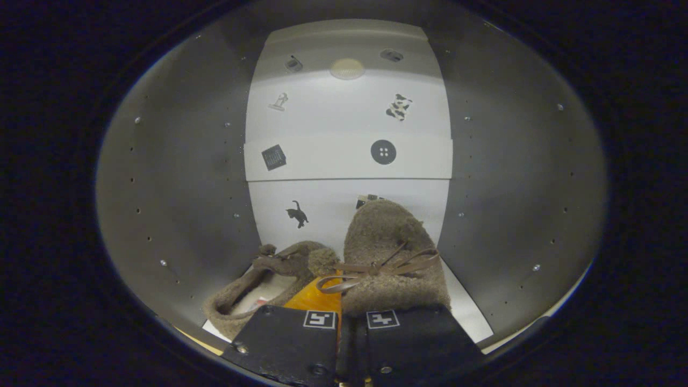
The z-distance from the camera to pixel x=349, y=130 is 0.247 m.
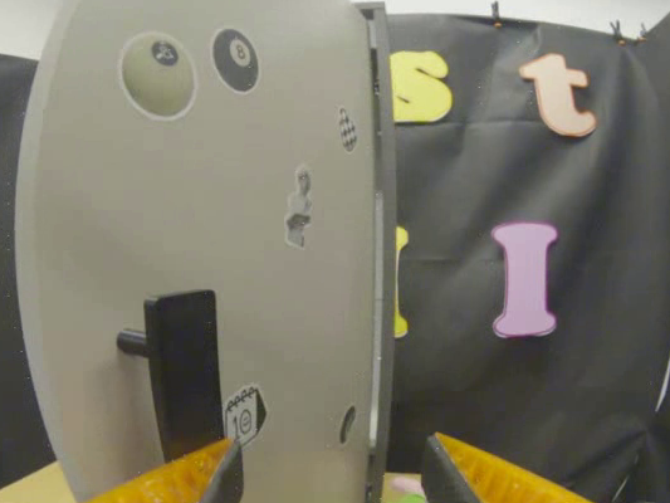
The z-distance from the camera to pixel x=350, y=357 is 0.380 m.
